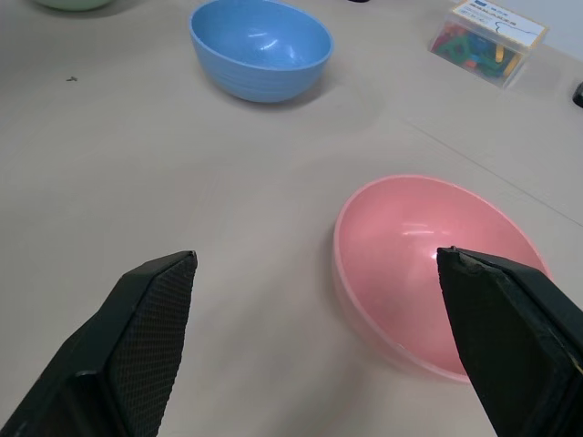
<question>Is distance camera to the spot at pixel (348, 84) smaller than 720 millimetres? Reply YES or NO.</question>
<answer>YES</answer>
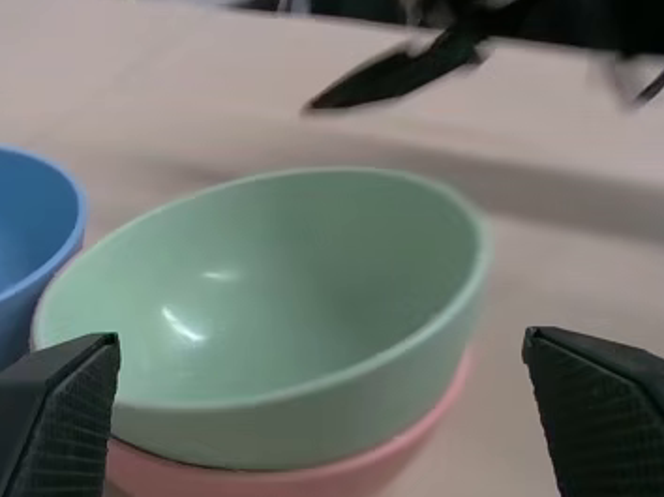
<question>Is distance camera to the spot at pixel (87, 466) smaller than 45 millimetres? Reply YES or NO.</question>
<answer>NO</answer>
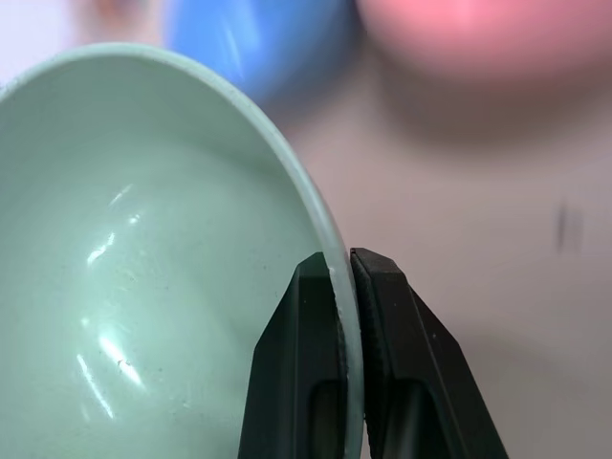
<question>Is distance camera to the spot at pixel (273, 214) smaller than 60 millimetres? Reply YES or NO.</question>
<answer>NO</answer>
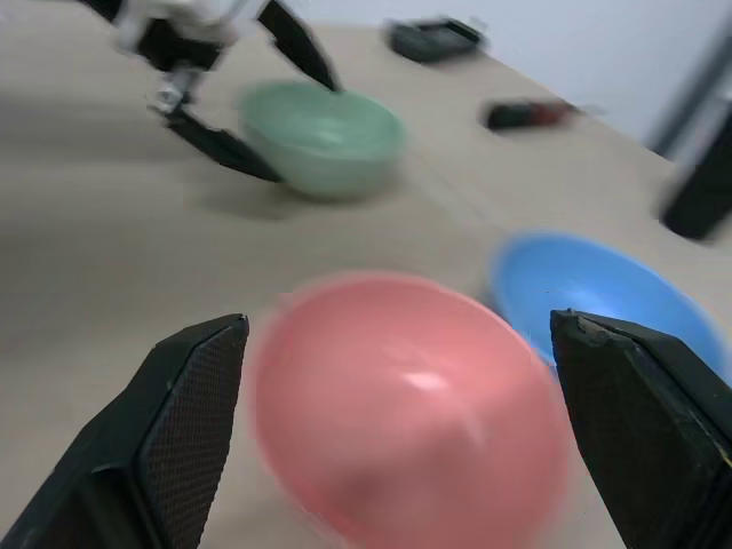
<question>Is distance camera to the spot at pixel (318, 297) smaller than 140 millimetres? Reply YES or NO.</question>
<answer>NO</answer>
